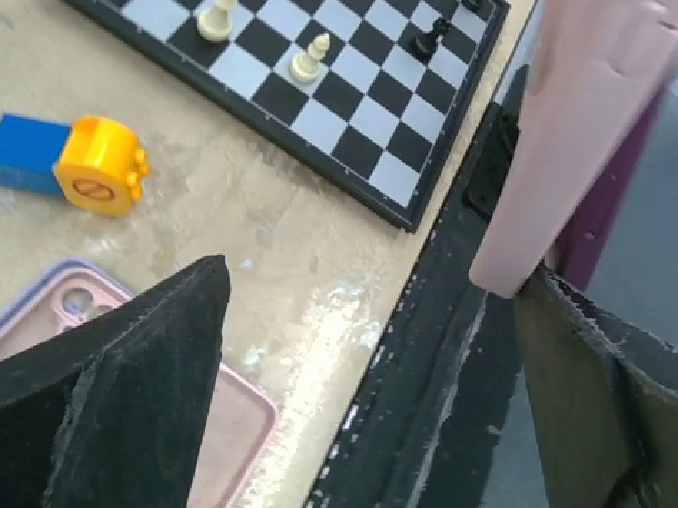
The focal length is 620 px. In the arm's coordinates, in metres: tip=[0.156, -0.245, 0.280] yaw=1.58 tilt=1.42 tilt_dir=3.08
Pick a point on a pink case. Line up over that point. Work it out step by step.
Pink case: at (75, 292)
Spot straight below the gripper: (176, 431)
Offset right in the picture ≈ -0.070 m
Offset up in the picture ≈ 0.067 m
Picture right, in the arm's axes = (cos(yaw), sin(yaw)) = (cos(1.58), sin(1.58)) = (-0.009, 1.000)
Picture up, in the arm's axes = (-sin(yaw), cos(yaw)) = (-1.000, -0.009)
Move = offset right × picture right + offset up × picture up = -0.070 × (-0.009, 1.000) + 0.067 × (-1.000, -0.009) = (-0.066, -0.071) m
Goal = tip + move = (0.156, -0.245) + (-0.066, -0.071) = (0.090, -0.316) m
Length of the move = √((-0.066)² + (-0.071)²) = 0.097 m
Lined up before moving (within 0.02 m)? 0.097 ≥ 0.02, so no
